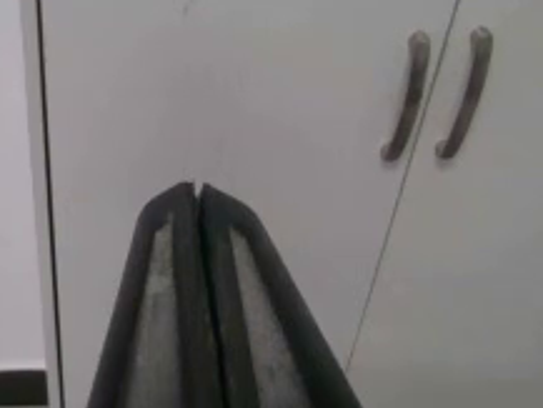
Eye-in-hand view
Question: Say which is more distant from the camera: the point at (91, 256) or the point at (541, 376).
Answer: My answer is the point at (541, 376).

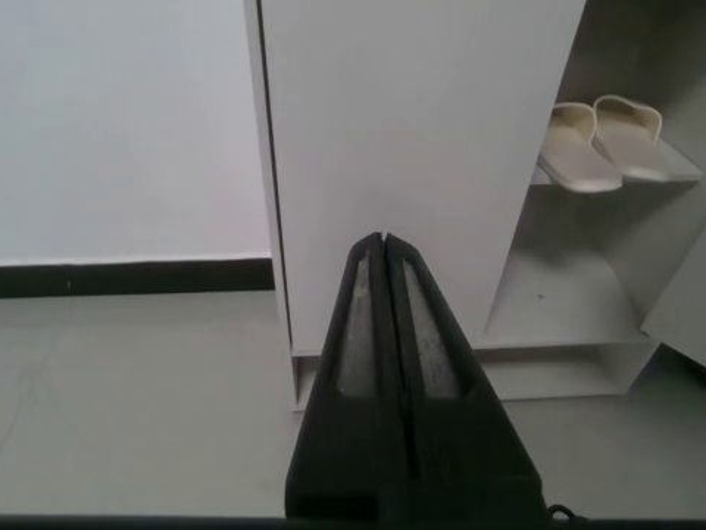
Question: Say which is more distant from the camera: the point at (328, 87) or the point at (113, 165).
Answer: My answer is the point at (113, 165).

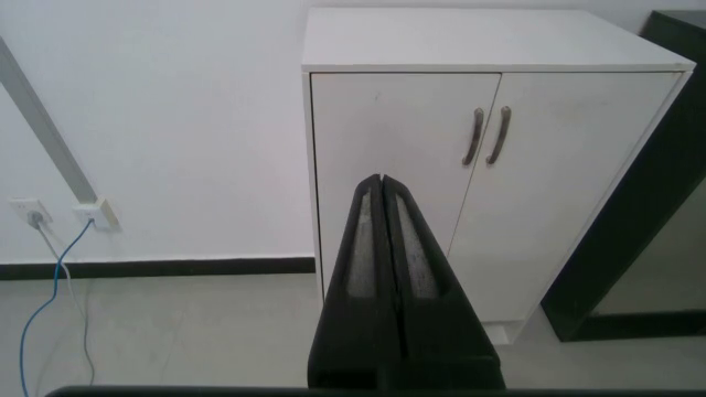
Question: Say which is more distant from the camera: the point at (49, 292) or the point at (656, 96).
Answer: My answer is the point at (49, 292).

